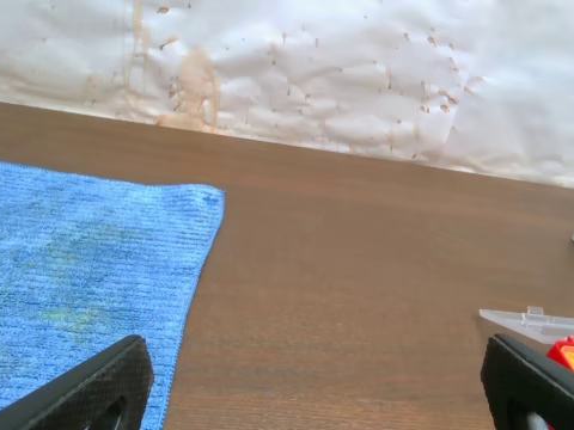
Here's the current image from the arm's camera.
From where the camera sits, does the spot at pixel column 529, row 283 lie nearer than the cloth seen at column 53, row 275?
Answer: no
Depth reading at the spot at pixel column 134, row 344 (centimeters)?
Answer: 9.5 centimetres
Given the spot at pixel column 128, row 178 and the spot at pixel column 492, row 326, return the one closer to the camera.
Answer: the spot at pixel column 492, row 326
